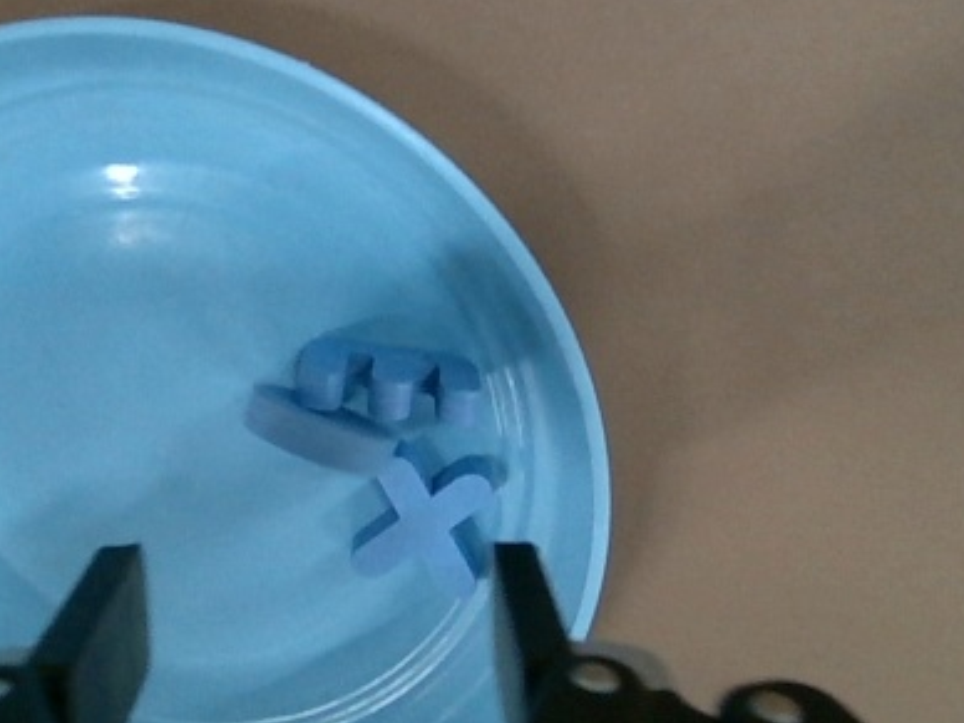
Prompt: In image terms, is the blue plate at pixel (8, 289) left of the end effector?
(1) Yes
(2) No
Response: (1)

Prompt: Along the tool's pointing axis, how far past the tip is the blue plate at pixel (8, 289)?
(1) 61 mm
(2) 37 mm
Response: (1)

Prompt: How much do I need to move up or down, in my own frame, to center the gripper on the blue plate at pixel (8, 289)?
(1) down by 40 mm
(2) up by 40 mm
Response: (2)

